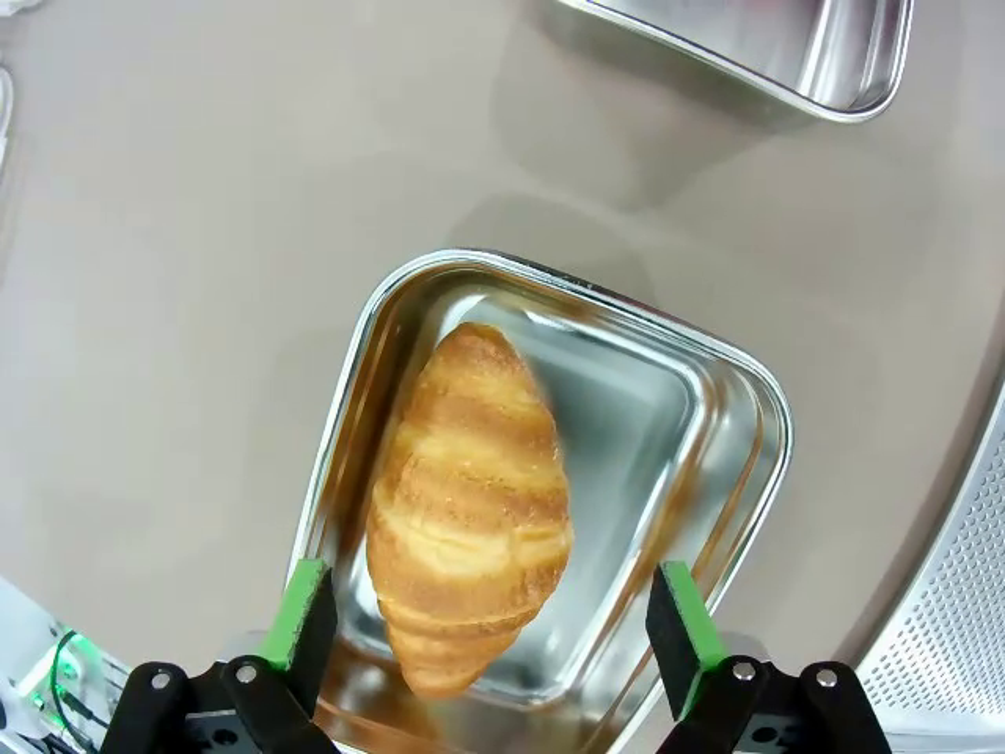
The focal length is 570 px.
(1) I'd like to know the width of the bread.
A) 10.7 cm B) 6.7 cm
Solution: B)
(2) Please tell me the depth of the bread as seen from the camera.
A) 32.3 cm B) 8.8 cm C) 16.9 cm
Solution: C)
